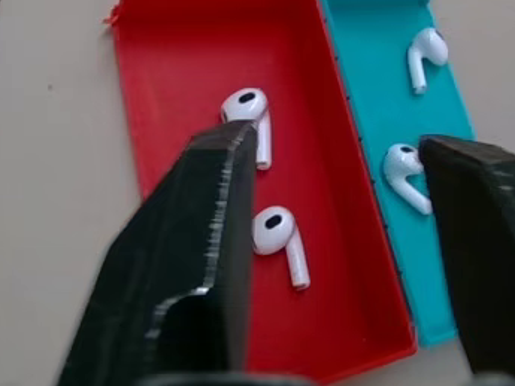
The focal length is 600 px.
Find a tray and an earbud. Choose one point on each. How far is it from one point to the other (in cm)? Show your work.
Tray: at (202, 36), depth ≈ 22.9 cm
Earbud: at (275, 231), depth ≈ 20.2 cm
Offset in the image plane ≈ 7.6 cm
Depth offset = 22.9 - 20.2 = 2.7 cm
Straight-line distance = √(offset in the image plane² + depth offset²) = √(7.6² + 2.7²) = 8.1 cm
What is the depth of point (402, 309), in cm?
18.8
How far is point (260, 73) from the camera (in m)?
0.232
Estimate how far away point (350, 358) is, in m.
0.199
